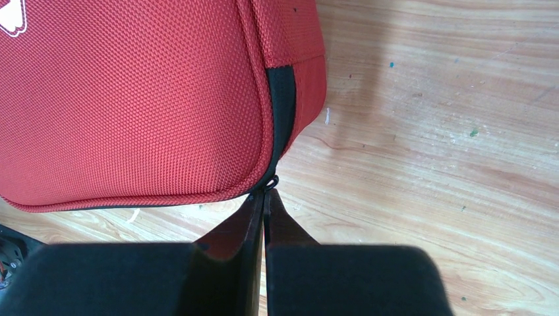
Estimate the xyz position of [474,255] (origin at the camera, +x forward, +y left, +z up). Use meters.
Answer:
(0.204, -0.143, -0.072)

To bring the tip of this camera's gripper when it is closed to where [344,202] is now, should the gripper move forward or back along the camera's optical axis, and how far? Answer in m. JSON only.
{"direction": "forward", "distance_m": 0.073}

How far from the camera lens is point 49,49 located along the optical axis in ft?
0.40

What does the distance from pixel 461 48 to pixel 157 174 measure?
179 mm

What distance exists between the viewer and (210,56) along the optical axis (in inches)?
4.31

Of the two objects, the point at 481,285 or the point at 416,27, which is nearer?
the point at 416,27

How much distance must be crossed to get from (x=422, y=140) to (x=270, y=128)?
0.12 meters

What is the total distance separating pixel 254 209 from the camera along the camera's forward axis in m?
0.11

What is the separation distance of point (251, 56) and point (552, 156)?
18.7cm

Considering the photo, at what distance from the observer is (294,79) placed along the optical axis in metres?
0.12

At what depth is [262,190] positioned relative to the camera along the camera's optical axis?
0.439ft

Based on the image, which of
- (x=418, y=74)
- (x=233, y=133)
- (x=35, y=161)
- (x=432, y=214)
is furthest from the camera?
(x=432, y=214)

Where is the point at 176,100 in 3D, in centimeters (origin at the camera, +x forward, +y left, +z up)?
(11.7, 4.2, 2.3)

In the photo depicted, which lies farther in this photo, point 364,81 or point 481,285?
point 481,285

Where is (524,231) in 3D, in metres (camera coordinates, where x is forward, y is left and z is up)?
(0.187, -0.165, -0.050)

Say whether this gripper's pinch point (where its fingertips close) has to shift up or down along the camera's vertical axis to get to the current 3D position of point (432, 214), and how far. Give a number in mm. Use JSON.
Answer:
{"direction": "down", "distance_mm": 23}

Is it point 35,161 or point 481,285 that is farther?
point 481,285

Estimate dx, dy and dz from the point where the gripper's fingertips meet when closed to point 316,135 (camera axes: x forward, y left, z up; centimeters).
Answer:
(6.0, -3.5, 3.5)

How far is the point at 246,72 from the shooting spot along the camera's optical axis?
11.1 cm

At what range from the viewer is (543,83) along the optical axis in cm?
15.6

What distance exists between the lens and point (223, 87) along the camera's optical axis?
0.11 meters

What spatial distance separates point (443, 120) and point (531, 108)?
45mm

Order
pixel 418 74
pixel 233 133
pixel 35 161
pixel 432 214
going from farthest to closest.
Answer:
pixel 432 214
pixel 418 74
pixel 35 161
pixel 233 133

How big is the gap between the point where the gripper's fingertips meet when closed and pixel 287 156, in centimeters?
7.8

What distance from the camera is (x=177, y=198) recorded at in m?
0.14

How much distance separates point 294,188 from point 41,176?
16.4 centimetres

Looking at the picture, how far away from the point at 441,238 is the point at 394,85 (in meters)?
0.12
